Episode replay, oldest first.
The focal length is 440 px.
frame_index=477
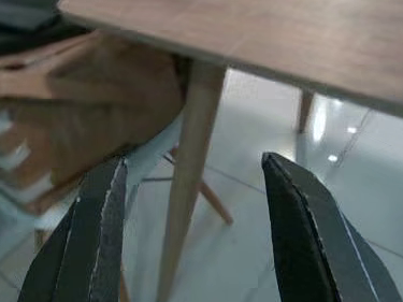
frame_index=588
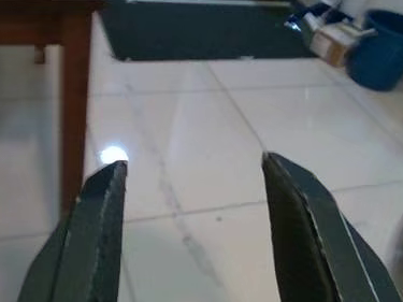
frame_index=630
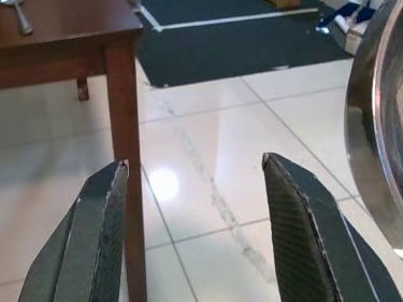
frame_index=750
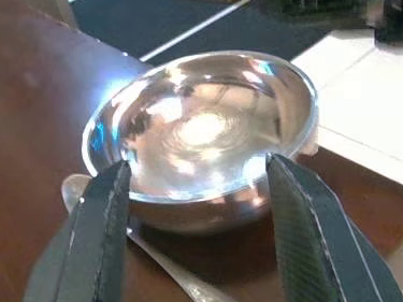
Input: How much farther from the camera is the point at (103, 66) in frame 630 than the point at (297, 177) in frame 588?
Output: 0.497 meters
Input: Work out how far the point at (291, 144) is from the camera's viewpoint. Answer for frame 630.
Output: 1.434 meters
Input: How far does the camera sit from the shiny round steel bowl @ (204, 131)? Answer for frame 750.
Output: 0.351 meters
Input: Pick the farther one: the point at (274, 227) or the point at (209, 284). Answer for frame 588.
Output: the point at (209, 284)
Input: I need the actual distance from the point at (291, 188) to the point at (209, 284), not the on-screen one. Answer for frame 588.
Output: 0.960 meters
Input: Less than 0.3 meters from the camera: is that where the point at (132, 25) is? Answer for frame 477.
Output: no
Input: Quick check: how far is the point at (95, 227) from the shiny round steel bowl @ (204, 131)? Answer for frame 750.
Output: 0.274 meters
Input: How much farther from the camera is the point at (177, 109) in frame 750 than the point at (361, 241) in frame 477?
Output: 0.286 meters
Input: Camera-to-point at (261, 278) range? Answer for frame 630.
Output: 1.050 meters
